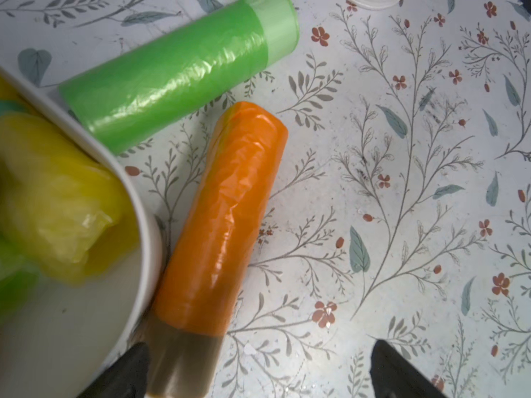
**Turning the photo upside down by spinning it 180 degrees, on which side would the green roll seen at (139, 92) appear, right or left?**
Right.

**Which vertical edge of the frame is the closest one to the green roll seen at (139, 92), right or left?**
Left.

